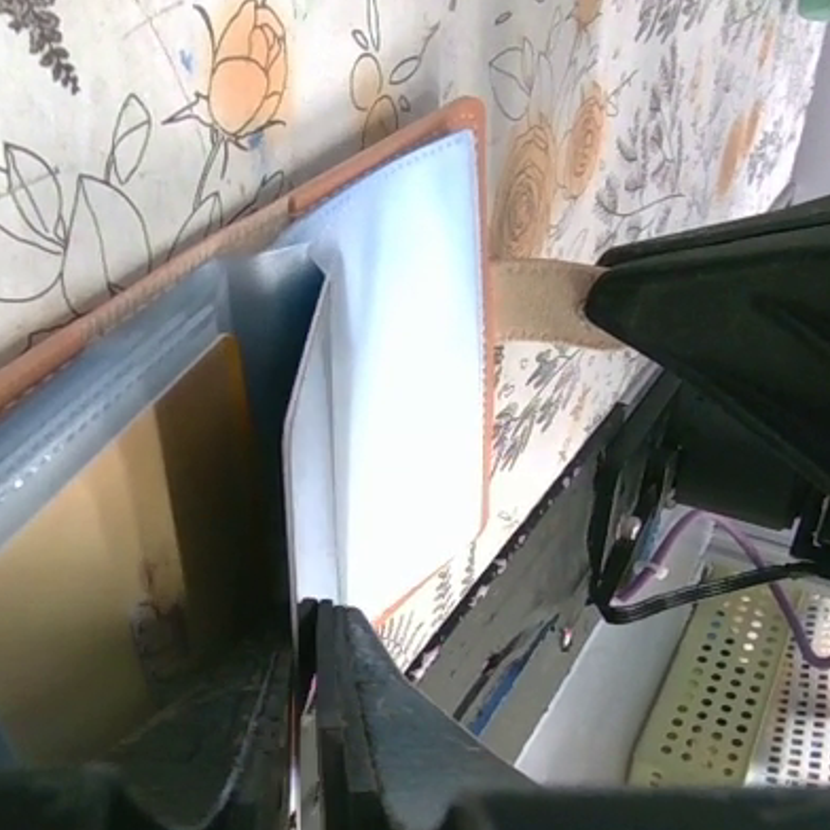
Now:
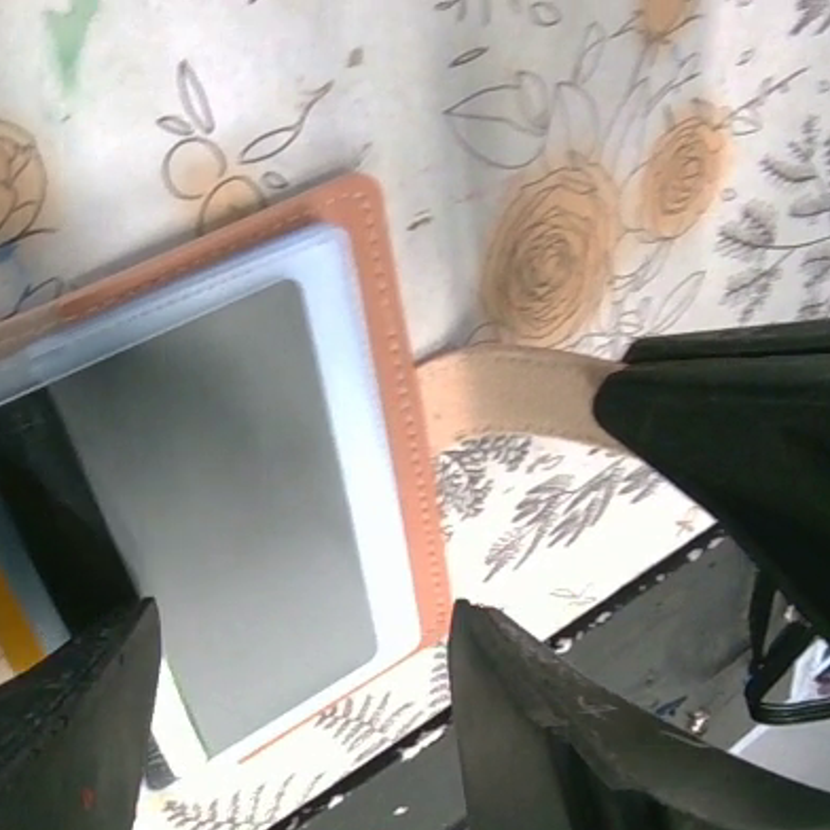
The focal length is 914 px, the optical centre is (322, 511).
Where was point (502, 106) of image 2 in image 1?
[514, 65]
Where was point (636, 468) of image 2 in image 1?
[548, 399]
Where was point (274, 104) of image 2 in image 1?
[410, 34]
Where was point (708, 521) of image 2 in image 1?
[577, 448]
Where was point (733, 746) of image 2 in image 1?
[572, 668]
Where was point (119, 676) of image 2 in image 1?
on the gripper
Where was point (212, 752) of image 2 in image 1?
hidden
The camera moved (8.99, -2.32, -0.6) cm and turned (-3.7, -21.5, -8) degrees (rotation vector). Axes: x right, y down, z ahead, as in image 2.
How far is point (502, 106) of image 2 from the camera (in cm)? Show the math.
In image 1: (514, 65)
Lens distortion: small
With the camera's turn undone = (514, 65) rotated by (3.7, 21.5, 8) degrees = (1026, -40)
Disparity in x = 1026 - 502 = 524 px
Pixels from centre = 1026 - 322 = 704 px
Depth = (focal length * move right - pixels from centre * move ahead) / disparity = (914 * 8.99 - 704 * (-0.6)) / 524 = (8216.86 - (-422.4)) / 524 = 8639.26 / 524 = 16.5 cm
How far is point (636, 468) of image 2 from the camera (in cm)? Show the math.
In image 1: (548, 399)
Lens distortion: small
With the camera's turn undone = (548, 399) rotated by (3.7, 21.5, 8) degrees = (998, 377)
Disparity in x = 998 - 636 = 362 px
Pixels from centre = 998 - 322 = 676 px
Depth = (focal length * move right - pixels from centre * move ahead) / disparity = (914 * 8.99 - 676 * (-0.6)) / 362 = (8216.86 - (-405.6)) / 362 = 8622.46 / 362 = 23.8 cm
